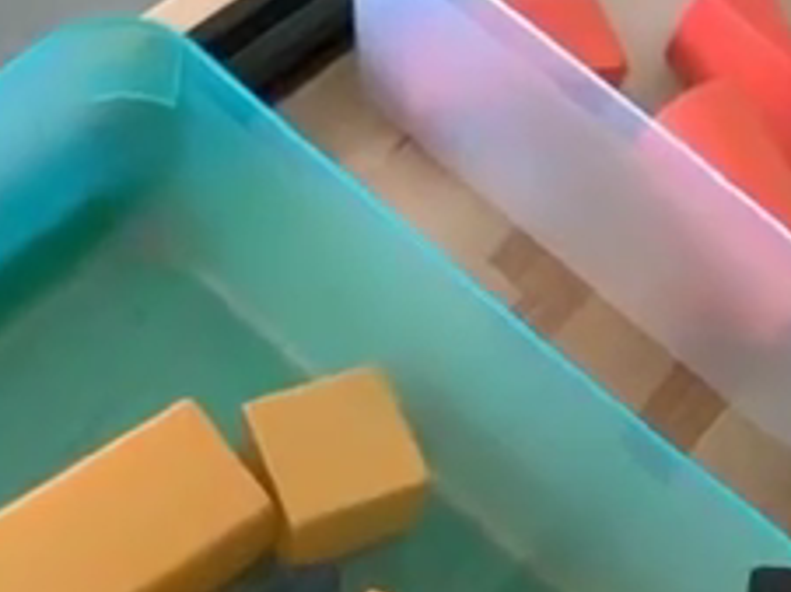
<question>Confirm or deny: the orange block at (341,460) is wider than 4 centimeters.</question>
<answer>no</answer>
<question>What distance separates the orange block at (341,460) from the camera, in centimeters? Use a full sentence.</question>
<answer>The orange block at (341,460) lies at roughly 22.6 centimeters from the camera.</answer>
